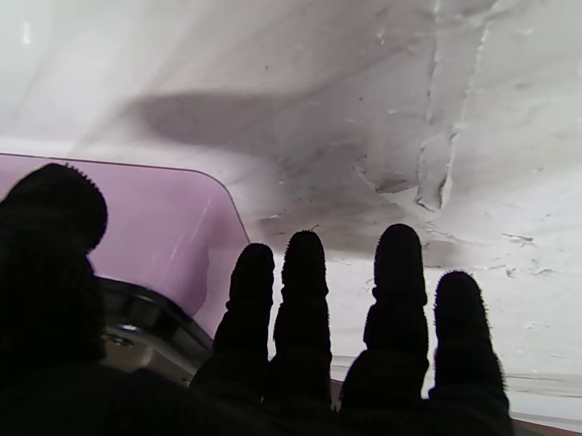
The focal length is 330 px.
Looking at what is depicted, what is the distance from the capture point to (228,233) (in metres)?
0.150

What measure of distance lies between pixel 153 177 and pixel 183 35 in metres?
0.064

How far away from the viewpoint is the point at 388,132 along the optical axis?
0.371 ft

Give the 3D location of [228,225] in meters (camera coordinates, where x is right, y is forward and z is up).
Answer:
(-0.029, 0.153, -0.004)

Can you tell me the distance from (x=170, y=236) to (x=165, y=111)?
0.049 metres

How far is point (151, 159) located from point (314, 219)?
0.264 ft

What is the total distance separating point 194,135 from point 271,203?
46 mm

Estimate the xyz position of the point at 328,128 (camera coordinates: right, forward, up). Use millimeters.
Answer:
(13, 118, 32)

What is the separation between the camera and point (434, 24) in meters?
0.085

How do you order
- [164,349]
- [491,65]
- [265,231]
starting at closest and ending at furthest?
1. [491,65]
2. [164,349]
3. [265,231]

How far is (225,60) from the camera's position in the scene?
107 mm

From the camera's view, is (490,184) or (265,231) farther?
(265,231)

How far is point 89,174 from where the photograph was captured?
15.5 cm

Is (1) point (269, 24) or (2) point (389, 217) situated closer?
(1) point (269, 24)

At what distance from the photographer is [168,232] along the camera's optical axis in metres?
0.124

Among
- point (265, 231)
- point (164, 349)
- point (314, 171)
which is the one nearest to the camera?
point (164, 349)

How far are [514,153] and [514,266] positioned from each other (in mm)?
69

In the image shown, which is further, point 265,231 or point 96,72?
point 265,231

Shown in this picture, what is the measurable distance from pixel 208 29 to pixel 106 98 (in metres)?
0.058

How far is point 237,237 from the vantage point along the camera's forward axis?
162 millimetres

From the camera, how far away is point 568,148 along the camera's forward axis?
10.2 cm

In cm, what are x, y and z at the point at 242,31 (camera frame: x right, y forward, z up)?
(-1.4, 9.8, 5.5)

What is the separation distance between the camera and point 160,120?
134mm
